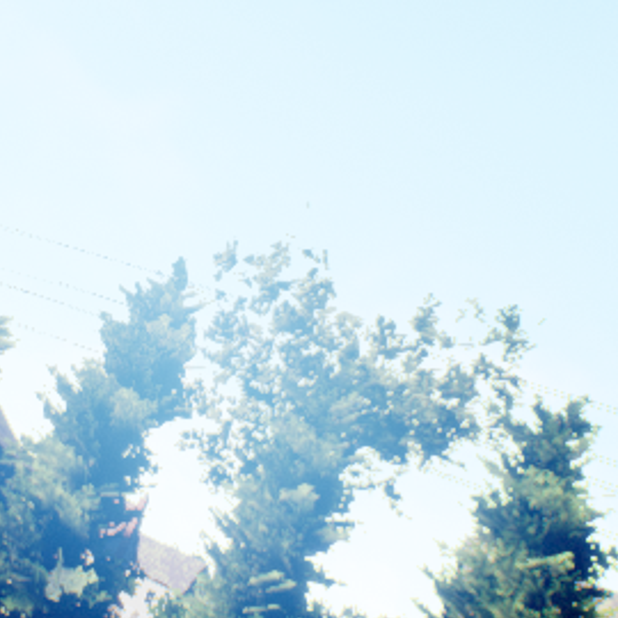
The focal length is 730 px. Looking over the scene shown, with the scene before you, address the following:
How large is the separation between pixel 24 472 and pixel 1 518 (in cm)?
130

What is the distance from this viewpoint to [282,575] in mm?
18345

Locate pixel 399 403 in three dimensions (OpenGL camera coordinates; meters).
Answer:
(4.13, -4.70, -38.49)

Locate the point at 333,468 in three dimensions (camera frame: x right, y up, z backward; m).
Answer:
(0.43, -3.93, -18.88)

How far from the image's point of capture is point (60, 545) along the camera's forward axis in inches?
732

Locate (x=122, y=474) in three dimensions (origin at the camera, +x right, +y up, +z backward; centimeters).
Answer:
(-529, -466, -2018)

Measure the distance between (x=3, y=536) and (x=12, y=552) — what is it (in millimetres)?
494

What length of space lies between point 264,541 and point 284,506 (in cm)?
97

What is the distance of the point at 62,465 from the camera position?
18.9m

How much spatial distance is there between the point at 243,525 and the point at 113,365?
19.5ft

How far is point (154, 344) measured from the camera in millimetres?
20668

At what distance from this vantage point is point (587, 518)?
18.2 meters

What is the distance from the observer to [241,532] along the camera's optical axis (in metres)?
18.4

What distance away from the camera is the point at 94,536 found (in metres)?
18.8

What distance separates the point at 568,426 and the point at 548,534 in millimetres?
2895

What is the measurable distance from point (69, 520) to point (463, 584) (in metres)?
9.54

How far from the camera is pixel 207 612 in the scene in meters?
17.2

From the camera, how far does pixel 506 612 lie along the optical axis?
55.8 ft
